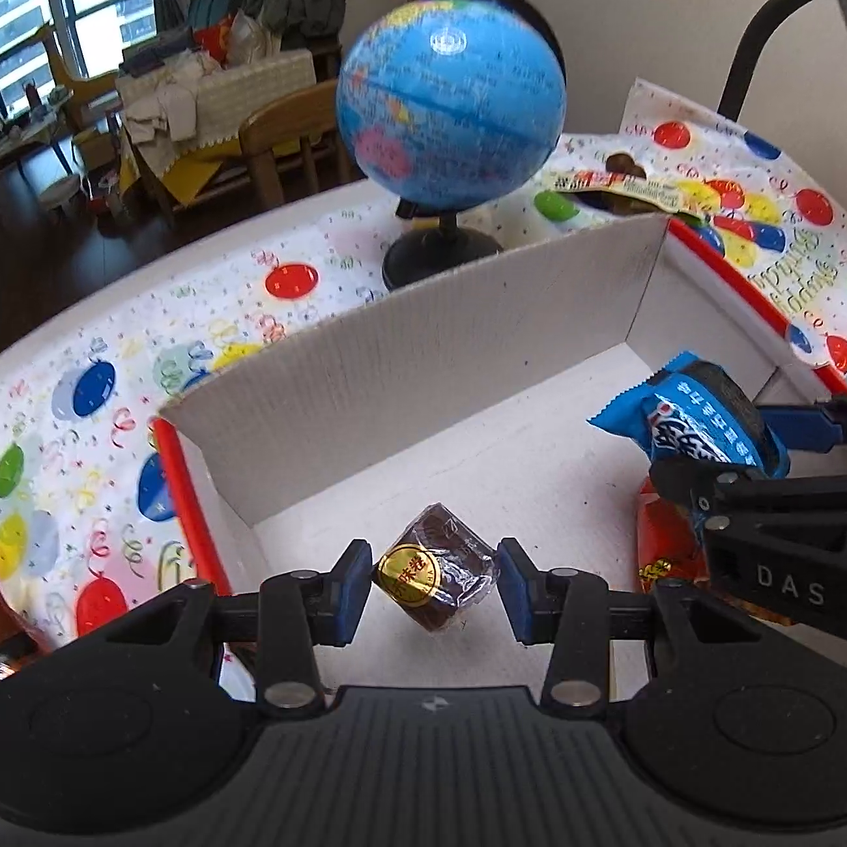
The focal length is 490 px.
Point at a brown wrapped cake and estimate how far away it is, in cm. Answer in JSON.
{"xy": [439, 574], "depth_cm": 13.9}
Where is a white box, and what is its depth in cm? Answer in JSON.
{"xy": [452, 365], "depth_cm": 24.2}
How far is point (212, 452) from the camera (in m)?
0.193
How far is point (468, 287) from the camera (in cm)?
20.8
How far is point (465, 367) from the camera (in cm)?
25.0
